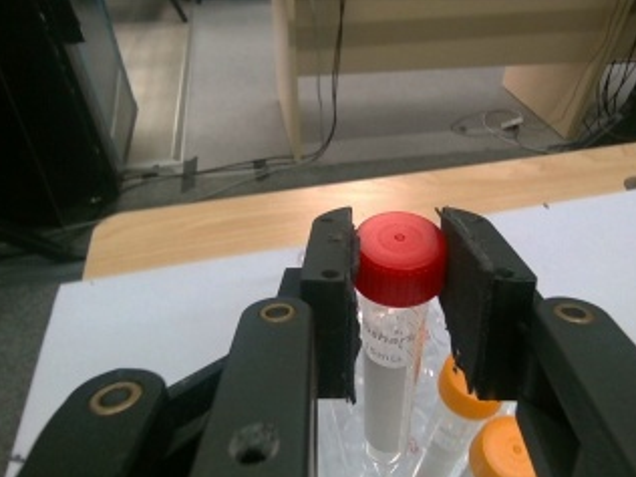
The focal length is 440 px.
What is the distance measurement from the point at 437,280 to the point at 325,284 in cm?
3.3

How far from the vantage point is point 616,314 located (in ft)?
0.960

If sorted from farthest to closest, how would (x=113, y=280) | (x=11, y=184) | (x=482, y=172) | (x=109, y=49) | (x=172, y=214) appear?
(x=109, y=49), (x=11, y=184), (x=482, y=172), (x=172, y=214), (x=113, y=280)

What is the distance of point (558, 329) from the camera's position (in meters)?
0.065

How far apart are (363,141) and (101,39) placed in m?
0.962

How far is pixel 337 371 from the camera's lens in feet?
0.265

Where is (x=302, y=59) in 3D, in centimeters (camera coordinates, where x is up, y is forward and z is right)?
(57.3, 140.4, -4.5)

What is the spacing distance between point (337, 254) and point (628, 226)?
1.260 feet

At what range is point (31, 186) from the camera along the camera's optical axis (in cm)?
114.0

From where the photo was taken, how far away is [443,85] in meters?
2.174

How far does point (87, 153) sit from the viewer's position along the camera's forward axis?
125.8 cm

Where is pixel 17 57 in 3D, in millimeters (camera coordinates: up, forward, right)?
(409, 1035, -676)

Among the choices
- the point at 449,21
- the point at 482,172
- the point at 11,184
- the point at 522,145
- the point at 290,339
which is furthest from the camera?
the point at 522,145

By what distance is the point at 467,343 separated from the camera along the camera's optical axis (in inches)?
3.31

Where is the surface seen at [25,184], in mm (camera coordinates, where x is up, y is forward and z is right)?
(135, 1134, -722)

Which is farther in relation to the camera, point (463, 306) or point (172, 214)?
point (172, 214)

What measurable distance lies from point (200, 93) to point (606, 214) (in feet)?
6.684

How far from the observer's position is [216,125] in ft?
6.199

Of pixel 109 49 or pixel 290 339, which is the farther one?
pixel 109 49

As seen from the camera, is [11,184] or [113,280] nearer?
[113,280]

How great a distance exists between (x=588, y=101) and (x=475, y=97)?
1.819 ft

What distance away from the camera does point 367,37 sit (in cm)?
135.7

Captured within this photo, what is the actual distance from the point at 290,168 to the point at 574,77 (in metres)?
1.159
